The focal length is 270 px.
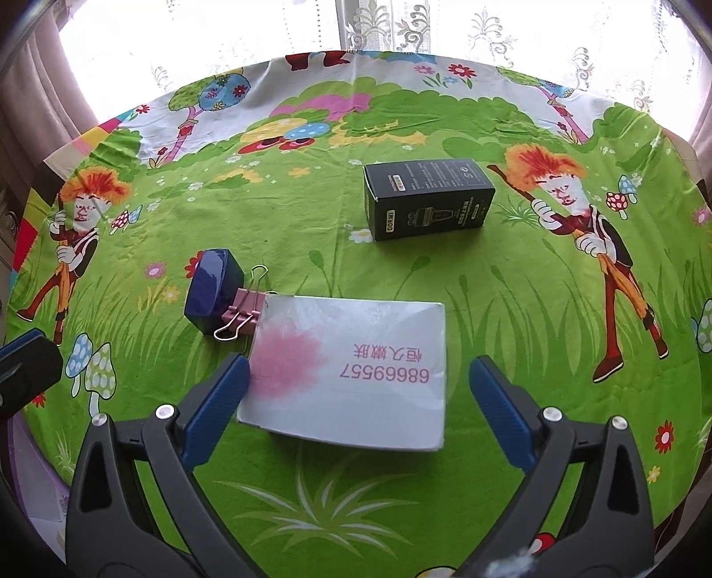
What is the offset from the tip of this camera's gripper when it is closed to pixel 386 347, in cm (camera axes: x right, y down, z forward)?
(1.0, -0.7, -1.8)

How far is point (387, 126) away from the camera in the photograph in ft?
0.909

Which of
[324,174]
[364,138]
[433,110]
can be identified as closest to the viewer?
[324,174]

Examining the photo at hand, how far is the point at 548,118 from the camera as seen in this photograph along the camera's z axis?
273 millimetres

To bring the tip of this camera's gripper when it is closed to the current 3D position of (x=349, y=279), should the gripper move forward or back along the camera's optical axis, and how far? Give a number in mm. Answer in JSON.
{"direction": "forward", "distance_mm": 43}

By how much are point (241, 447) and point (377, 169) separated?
0.616 feet

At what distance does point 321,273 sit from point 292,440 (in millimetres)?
104

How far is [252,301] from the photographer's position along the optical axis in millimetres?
146

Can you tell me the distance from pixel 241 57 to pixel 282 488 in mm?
634

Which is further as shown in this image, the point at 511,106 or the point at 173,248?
the point at 511,106

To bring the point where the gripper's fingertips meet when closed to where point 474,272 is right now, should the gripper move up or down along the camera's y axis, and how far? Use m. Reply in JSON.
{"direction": "up", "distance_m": 0.039}

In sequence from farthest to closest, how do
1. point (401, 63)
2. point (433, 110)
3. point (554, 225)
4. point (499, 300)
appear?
point (401, 63)
point (433, 110)
point (554, 225)
point (499, 300)

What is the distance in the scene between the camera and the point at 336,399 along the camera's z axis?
0.101 m

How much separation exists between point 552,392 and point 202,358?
0.705ft

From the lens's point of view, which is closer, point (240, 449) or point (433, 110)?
point (240, 449)

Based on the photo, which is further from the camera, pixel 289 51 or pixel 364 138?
pixel 289 51

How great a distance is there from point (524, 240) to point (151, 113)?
61.5cm

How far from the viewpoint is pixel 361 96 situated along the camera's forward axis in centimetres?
31.2

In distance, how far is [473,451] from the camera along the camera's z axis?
0.111 meters

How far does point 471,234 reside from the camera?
18.5 centimetres

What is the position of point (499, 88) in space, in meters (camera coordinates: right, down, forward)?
(0.210, -0.283, 0.300)

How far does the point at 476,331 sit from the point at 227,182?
262 millimetres

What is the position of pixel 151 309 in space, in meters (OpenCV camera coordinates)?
(-0.165, 0.027, 0.169)

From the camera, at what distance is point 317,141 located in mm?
274

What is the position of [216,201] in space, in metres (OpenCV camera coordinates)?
(-0.139, -0.072, 0.231)

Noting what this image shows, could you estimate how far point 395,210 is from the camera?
0.163 meters

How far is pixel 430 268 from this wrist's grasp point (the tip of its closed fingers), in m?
0.074
